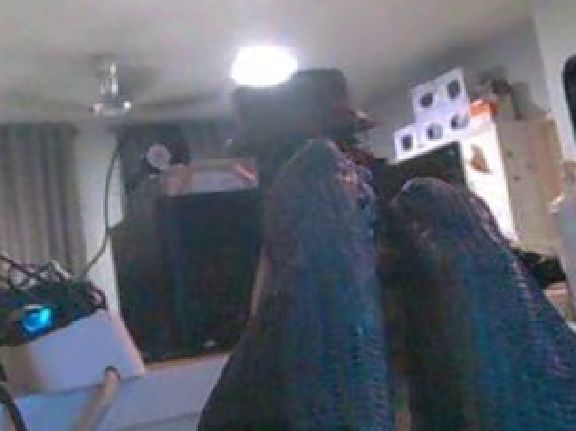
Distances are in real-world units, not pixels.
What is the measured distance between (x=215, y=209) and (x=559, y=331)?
2.255ft

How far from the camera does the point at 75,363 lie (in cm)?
52.4

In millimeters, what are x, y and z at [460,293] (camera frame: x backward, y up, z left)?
(-71, -7, -16)

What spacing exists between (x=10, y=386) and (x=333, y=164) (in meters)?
0.490

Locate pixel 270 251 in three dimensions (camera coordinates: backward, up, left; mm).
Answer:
(-82, -4, 2)

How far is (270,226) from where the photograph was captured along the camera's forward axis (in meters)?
0.086

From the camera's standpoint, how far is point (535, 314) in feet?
0.227

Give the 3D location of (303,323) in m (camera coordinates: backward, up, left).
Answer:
(-0.068, -0.009, -0.001)

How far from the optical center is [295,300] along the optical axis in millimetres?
71

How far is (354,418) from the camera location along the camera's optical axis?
0.199ft

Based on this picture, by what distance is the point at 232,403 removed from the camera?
6.7 cm

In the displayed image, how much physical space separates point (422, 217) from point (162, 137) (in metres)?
0.770

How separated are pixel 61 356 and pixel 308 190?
47.1cm

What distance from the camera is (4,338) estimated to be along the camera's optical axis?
1.773 ft

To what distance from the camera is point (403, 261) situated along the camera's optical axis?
0.271ft

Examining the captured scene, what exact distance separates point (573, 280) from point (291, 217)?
68.4 centimetres

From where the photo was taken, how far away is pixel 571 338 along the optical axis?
68 millimetres
